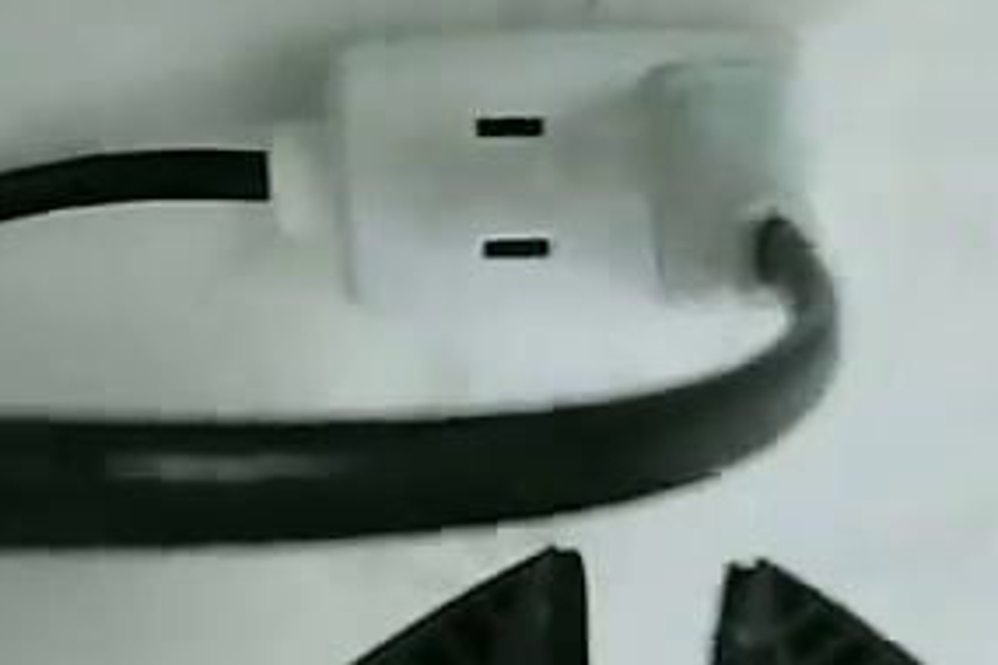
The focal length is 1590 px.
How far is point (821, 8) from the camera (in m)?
0.173
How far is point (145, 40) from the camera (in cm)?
17.3
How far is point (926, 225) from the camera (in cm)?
17.9
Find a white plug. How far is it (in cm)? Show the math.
Pixel: (506, 169)
Edge pixels: (274, 185), (792, 157)
Size in pixels = sqrt((792 - 274)**2 + (185 - 157)**2) = 519 px
Real size ~ 5.8 cm
Distance from the camera = focal length * real size / size in pixels = 1590 * 5.8 / 519 = 17.8 cm
